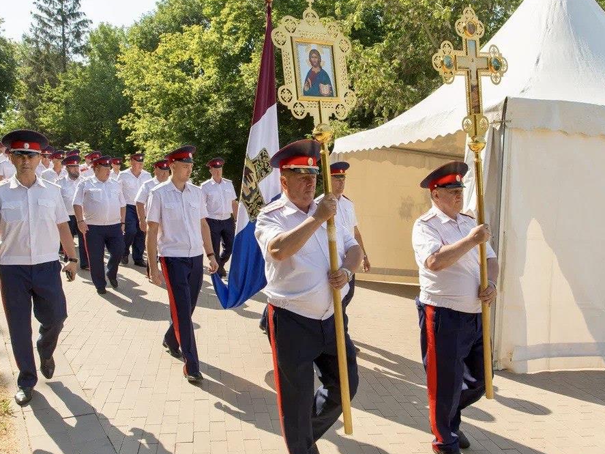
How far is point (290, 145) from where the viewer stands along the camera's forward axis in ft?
10.9

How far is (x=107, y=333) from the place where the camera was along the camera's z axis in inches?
270

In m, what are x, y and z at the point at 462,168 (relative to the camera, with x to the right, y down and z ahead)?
(1.11, -0.40, 3.99)

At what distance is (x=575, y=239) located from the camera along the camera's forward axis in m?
5.95

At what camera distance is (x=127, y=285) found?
9.77 metres

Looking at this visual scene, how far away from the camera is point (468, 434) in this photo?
4423 mm

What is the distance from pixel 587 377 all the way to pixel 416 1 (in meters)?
13.8

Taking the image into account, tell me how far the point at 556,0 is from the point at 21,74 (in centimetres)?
5127

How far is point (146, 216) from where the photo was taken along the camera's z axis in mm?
5721

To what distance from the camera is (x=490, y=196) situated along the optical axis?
588 cm

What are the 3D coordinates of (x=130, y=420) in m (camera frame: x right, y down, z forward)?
(-1.32, 1.49, 4.49)

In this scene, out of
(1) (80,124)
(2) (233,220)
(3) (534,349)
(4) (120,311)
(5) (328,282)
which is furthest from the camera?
(1) (80,124)

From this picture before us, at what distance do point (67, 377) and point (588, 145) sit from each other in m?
5.60

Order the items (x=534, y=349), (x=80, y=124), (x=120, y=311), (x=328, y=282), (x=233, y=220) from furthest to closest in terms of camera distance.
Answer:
1. (x=80, y=124)
2. (x=233, y=220)
3. (x=120, y=311)
4. (x=534, y=349)
5. (x=328, y=282)

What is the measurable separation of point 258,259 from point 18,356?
2646 mm

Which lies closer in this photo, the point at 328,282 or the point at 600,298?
the point at 328,282

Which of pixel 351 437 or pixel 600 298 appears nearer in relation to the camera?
pixel 351 437

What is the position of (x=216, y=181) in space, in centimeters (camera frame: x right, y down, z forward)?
(-150, -80, 1011)

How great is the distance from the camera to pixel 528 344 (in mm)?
5874

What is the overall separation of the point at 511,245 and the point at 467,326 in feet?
6.99

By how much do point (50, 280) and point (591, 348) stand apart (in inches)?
211

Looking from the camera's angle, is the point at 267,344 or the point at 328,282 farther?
the point at 267,344

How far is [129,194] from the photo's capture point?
1164cm
